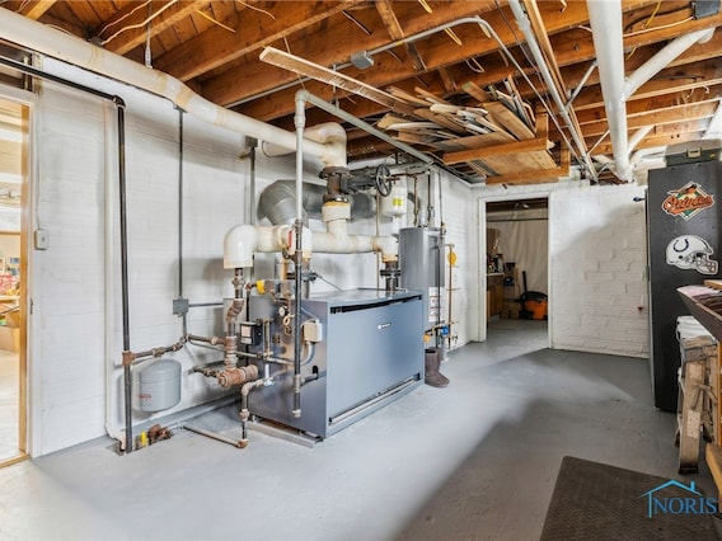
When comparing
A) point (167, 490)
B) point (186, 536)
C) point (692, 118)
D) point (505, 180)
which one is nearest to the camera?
point (186, 536)

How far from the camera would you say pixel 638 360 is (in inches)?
186

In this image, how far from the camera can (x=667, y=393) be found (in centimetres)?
305

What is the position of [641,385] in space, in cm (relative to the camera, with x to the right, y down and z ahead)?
(278, 114, 373)

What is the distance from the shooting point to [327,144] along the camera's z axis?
348cm

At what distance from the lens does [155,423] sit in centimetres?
292

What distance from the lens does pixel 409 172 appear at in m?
4.79

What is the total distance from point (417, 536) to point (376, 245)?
2.53m

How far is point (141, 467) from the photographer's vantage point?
7.72ft

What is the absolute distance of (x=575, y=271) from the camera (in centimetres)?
535

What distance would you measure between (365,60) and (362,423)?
8.26 ft

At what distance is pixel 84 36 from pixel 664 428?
4.85 metres

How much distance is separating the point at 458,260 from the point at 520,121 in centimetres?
279

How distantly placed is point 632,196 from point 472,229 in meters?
2.15

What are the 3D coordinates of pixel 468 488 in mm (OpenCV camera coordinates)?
(583, 1177, 2076)

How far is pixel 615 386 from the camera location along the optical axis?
3727mm

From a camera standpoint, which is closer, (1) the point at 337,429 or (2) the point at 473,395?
(1) the point at 337,429

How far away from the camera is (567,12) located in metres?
2.05

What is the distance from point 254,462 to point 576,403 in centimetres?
268

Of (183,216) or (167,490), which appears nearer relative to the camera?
(167,490)

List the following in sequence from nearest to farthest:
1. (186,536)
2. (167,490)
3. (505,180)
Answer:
(186,536)
(167,490)
(505,180)

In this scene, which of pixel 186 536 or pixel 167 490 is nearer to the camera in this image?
pixel 186 536

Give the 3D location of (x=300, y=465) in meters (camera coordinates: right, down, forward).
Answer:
(-0.36, 1.17, 2.35)
